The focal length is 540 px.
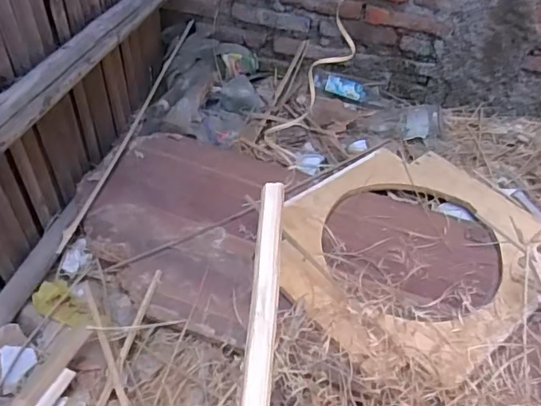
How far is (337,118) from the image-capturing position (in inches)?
51.72

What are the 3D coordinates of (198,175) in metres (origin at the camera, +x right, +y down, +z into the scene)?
(-0.138, -0.052, 1.040)

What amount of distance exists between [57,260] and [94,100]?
0.34 m

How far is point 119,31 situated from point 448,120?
786 mm

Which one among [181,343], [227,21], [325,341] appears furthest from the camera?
[227,21]

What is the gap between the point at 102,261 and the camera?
994 millimetres

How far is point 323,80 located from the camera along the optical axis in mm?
1348

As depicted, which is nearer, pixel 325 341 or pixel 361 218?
pixel 325 341

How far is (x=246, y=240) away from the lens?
3.189 ft

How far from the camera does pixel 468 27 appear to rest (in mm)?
1209

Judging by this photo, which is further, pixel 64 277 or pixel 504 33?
pixel 504 33

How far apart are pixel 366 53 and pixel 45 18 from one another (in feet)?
2.50

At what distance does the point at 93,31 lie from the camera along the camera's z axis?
98.3 cm

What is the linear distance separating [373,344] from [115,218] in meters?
0.54

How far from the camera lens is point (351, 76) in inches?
54.54

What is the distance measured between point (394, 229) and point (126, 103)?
0.68 meters

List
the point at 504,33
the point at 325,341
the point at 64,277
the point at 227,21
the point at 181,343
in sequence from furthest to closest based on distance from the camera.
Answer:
the point at 227,21, the point at 504,33, the point at 64,277, the point at 181,343, the point at 325,341

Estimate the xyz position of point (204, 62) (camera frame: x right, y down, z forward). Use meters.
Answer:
(-0.165, -0.351, 1.342)

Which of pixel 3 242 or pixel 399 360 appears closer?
pixel 399 360

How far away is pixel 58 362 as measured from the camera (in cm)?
81.2

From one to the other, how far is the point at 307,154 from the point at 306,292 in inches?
16.14

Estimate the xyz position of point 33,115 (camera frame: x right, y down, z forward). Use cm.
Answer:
(-35.7, -13.3, 82.1)

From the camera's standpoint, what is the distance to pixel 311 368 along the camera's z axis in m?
0.76
